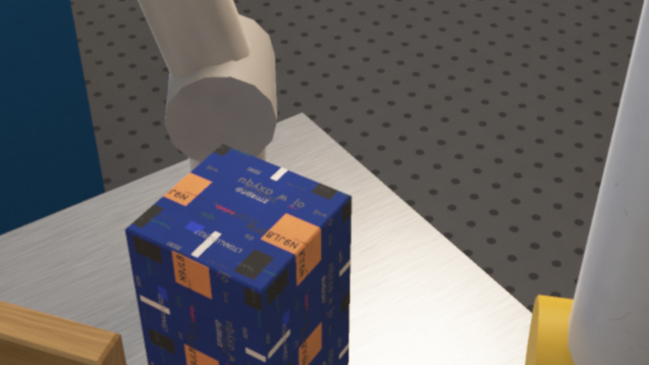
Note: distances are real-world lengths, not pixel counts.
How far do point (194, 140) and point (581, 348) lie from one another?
314 millimetres

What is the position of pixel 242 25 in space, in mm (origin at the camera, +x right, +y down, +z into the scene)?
(-50, -96, 645)

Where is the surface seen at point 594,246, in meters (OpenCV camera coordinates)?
(0.089, 0.021, 0.344)

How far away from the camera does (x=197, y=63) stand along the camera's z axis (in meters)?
0.602

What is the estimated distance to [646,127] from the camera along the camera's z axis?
293 millimetres

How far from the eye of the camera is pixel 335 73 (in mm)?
2283

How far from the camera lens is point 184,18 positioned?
1.913 ft

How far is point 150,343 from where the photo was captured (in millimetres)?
474

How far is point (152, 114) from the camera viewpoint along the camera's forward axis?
2.171 meters

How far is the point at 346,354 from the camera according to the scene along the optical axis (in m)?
0.511

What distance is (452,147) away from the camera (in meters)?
2.084

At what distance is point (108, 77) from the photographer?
227.5cm

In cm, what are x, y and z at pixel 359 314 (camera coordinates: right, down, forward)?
(2.2, 8.5, 67.6)
